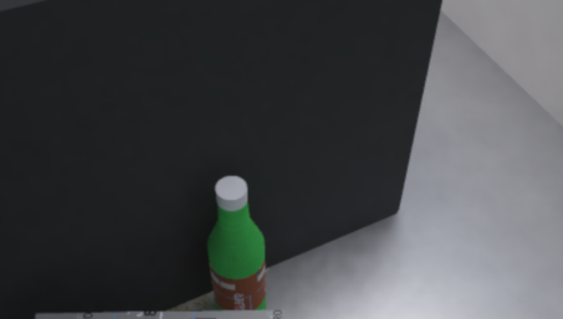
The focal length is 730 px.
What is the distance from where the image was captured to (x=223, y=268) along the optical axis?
76.7 cm

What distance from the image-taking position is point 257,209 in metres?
0.823

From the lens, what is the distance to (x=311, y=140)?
0.782m

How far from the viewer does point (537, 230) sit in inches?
37.89

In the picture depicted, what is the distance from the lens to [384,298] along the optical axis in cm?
89.3

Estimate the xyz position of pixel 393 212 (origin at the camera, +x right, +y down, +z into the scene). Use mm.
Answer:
(150, 72, 973)

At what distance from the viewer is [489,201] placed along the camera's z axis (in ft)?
3.265

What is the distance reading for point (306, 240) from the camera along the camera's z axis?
0.918 meters

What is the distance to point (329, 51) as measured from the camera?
2.294 ft

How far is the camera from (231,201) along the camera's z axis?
70.2 centimetres
